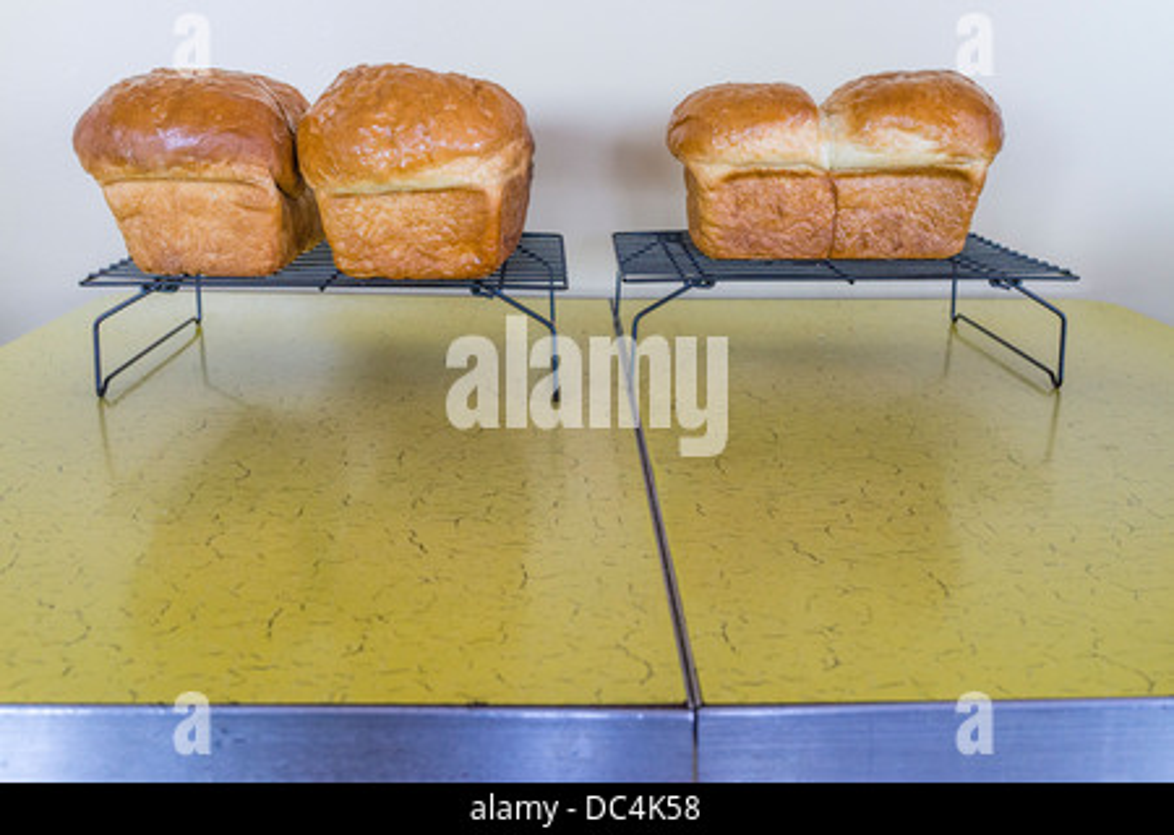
Tell me how far into the scene the loaf of bread @ (836,168) sits, measured from the camera. Measure in metres. Return JSON. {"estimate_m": 1.06}
depth of the cooling rack leg @ (1013,348)
Measure in metres. Return JSON. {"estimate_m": 1.18}
Depth reading at point (392,155)? Measure in metres. Return JSON. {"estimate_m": 0.98}
